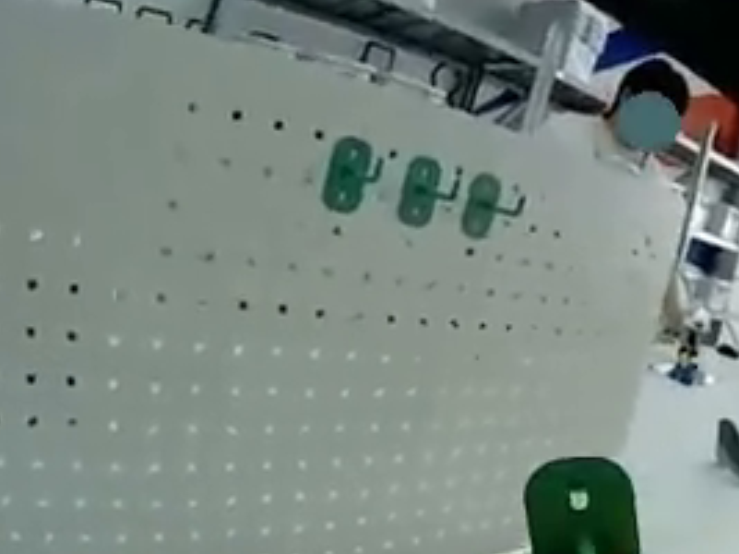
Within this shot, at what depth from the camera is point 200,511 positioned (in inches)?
14.09

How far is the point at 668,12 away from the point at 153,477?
445.9 cm

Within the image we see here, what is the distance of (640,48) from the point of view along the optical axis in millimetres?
3585

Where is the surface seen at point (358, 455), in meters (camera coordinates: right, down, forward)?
(-0.013, 0.124, 0.403)

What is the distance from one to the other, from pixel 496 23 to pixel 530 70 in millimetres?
546

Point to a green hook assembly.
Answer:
(582, 513)

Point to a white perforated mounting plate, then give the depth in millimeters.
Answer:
(206, 364), 342 millimeters

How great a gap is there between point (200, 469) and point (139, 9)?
2.51 meters

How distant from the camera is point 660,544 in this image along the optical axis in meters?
0.54

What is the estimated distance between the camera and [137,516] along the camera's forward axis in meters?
0.34

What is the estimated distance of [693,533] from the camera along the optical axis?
0.56 m

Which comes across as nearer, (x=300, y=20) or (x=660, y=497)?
(x=660, y=497)

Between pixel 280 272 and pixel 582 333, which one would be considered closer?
pixel 280 272

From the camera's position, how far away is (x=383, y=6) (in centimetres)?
233.6

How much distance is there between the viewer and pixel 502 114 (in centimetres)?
323.5

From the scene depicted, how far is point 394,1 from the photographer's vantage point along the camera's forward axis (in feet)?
7.47

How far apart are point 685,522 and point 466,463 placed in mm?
361

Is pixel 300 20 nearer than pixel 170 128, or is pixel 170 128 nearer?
pixel 170 128

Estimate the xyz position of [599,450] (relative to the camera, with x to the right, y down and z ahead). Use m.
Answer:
(0.220, 0.173, 0.528)
